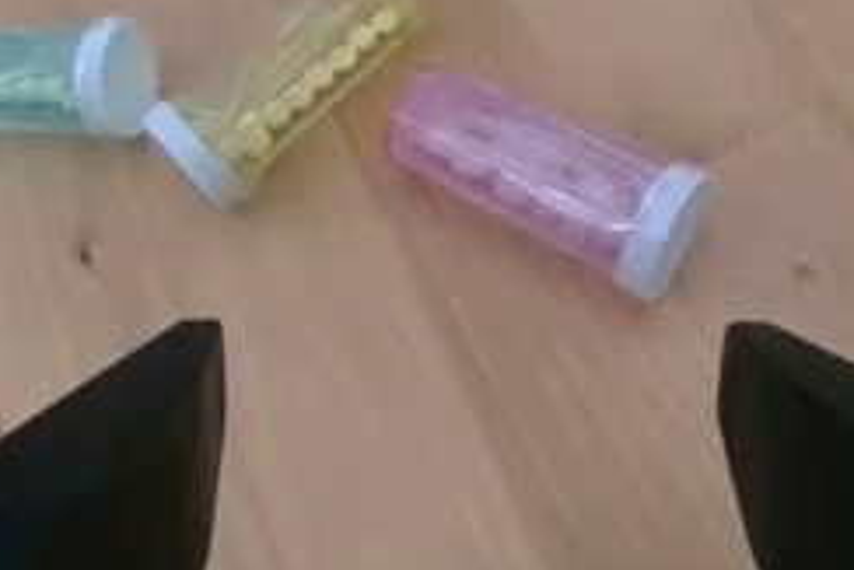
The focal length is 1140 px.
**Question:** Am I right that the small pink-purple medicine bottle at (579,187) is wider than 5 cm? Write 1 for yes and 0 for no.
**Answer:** 0

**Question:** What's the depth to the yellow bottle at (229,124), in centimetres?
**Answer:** 24.1 cm

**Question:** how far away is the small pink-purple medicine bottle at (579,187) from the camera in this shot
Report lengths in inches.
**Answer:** 8.6 in

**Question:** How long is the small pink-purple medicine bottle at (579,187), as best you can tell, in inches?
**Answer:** 2.6 in

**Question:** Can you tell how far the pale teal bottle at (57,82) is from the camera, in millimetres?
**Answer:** 249 mm

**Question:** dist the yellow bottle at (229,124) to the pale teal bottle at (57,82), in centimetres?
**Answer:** 4.1 cm

